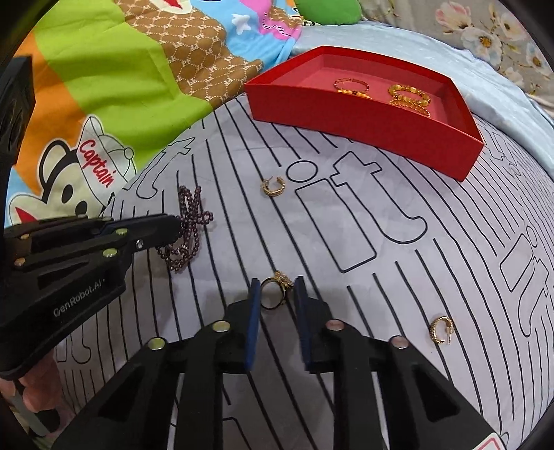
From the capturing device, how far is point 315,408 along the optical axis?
3.48 inches

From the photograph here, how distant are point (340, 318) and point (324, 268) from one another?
0.107 ft

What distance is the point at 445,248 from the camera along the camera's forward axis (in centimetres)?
12.0

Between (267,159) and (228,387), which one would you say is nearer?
(228,387)

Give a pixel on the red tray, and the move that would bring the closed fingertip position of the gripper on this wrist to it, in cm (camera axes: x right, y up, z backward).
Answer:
(364, 110), offset (7.2, 14.1, -2.2)

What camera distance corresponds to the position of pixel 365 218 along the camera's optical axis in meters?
0.14

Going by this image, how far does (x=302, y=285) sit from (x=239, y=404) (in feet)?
0.27

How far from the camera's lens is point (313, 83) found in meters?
0.27

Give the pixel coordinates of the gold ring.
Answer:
(273, 293)

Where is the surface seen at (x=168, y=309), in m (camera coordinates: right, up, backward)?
(-0.076, -0.053, -0.130)

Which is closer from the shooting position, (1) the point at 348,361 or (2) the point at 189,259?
(1) the point at 348,361

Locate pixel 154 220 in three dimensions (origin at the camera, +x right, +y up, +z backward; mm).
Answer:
(-77, 8, -119)

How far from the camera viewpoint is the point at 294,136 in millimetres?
199

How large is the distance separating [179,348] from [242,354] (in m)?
0.03

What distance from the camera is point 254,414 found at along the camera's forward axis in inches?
3.54

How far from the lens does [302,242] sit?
14.1 centimetres

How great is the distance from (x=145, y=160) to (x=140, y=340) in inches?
9.43

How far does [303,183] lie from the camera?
6.55 inches

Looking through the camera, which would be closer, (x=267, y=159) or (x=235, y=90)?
(x=267, y=159)
